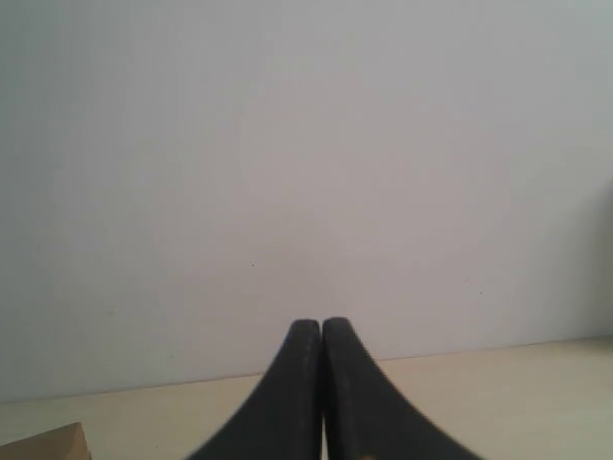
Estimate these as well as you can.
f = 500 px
Could you tell me how far apart the surface at (271, 92) and the surface at (423, 404) really are, in cm?
Answer: 41.6 centimetres
Could you tell me how far apart the surface at (596, 40) and the surface at (104, 111) really are, in cm?
Answer: 60.9 centimetres
Could you tell me how far apart the surface at (265, 369) and the surface at (604, 141) really are, in cm?
Answer: 53.1 centimetres
